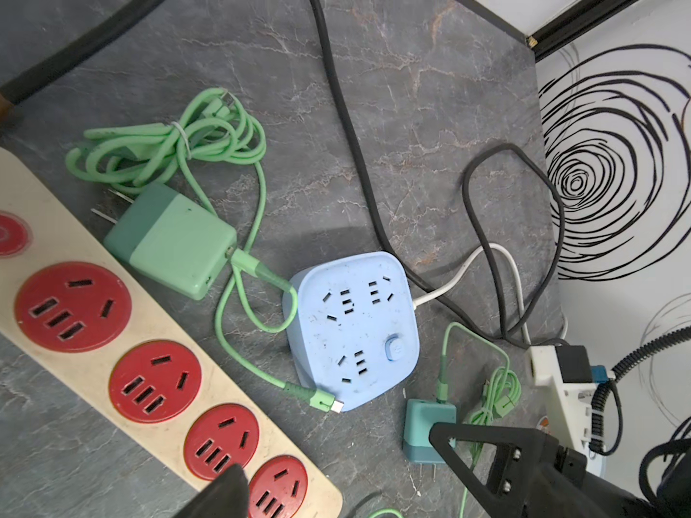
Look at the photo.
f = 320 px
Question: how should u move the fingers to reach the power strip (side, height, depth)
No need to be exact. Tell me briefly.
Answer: About 13 centimeters left, 0 centimeters up and 6 centimeters forward.

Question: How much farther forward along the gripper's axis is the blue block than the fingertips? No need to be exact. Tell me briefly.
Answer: 13 centimeters from the fingertips.

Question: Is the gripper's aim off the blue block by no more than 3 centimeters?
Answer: No

